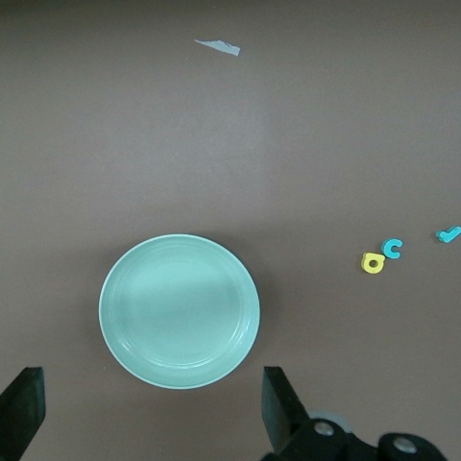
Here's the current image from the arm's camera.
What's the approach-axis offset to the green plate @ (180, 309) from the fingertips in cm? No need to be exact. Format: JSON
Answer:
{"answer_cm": 31}
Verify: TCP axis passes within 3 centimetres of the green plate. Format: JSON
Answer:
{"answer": false}
